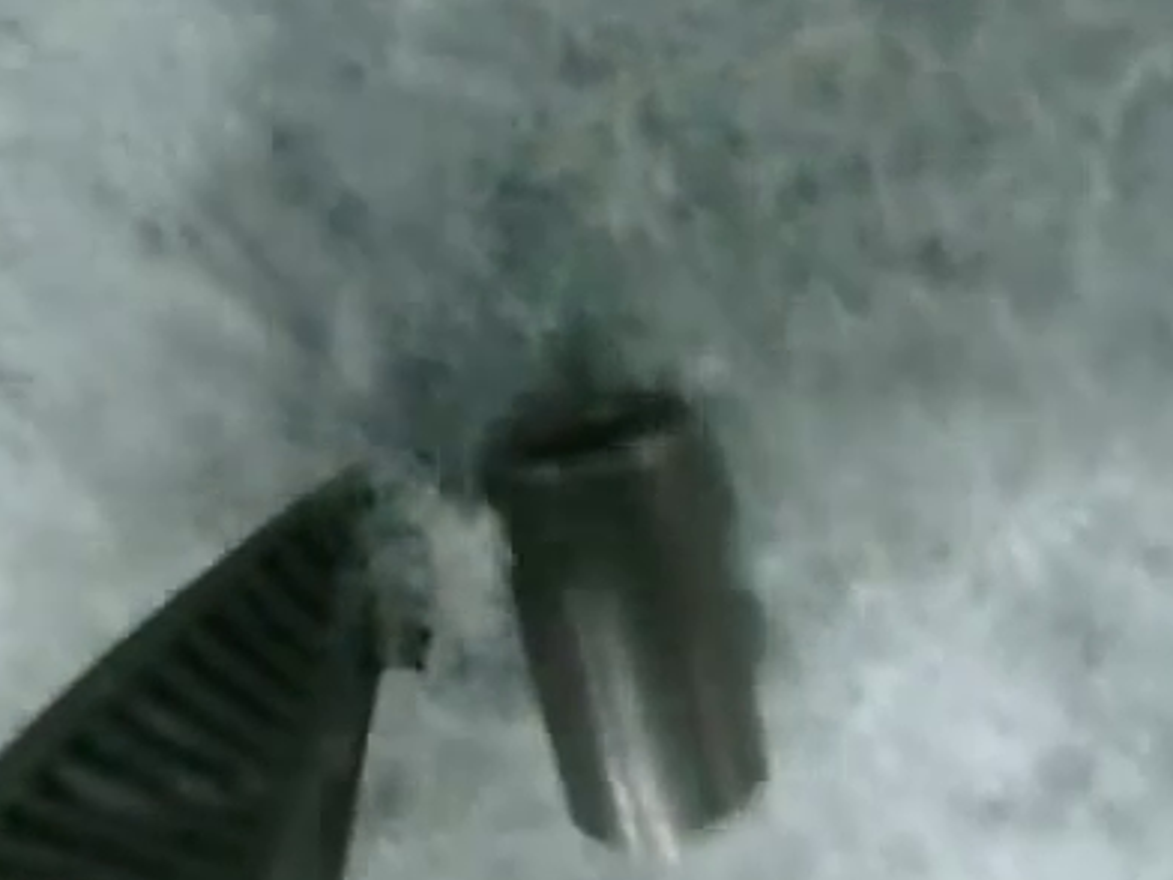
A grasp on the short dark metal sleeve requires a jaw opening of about 22 millimetres.
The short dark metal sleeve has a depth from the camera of 119 millimetres.
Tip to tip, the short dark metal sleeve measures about 41 millimetres.
